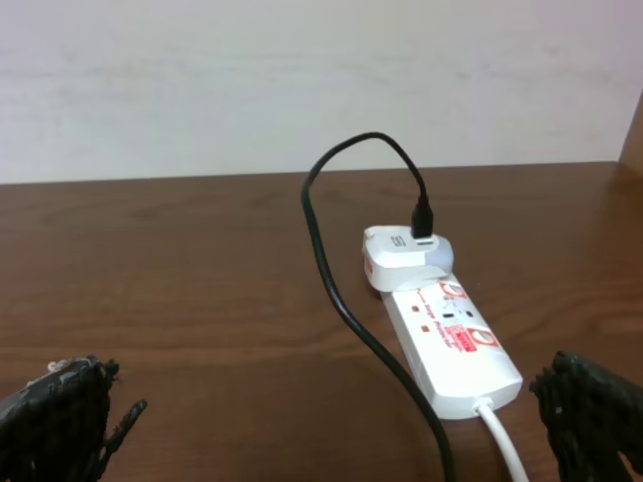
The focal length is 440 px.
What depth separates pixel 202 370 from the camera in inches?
12.36

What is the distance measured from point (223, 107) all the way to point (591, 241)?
0.470 metres

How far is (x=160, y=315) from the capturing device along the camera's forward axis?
14.28 inches

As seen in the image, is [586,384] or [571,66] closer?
[586,384]

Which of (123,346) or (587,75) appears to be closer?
(123,346)

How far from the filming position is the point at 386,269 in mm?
344

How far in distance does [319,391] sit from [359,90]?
420 mm

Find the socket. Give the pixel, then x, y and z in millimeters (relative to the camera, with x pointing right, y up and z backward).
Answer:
(449,334), at (92, -67, -313)

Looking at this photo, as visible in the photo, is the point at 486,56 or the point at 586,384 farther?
the point at 486,56

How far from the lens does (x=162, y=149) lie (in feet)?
1.922

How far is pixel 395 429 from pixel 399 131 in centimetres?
44.5

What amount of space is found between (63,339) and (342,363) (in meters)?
0.219

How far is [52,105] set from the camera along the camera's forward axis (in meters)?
0.536

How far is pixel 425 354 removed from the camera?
0.976ft

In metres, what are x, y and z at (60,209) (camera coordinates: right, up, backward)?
(-0.318, 0.038, -0.523)

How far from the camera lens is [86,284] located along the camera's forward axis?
398mm

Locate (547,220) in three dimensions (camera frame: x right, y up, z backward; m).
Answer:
(0.269, 0.025, -0.518)

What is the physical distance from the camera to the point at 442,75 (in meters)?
0.587
